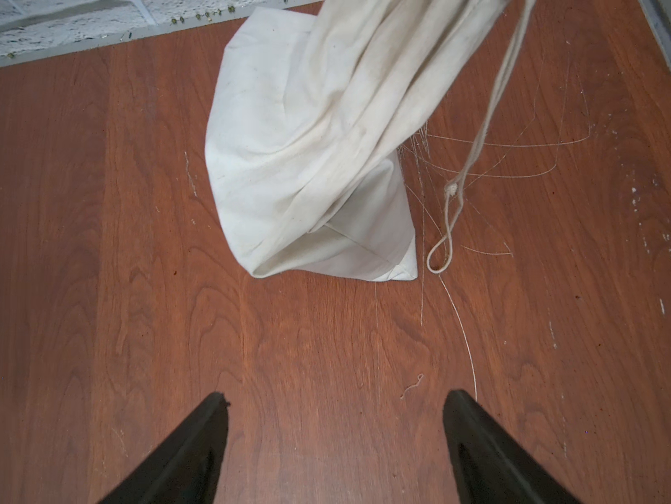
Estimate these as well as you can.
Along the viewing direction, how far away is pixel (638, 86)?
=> 0.275 metres
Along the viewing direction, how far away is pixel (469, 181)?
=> 0.274 metres
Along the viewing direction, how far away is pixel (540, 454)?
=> 0.223 metres
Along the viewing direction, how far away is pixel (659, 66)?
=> 0.277 metres
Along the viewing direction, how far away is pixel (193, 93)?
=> 0.329 metres
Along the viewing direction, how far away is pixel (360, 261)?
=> 0.194 metres
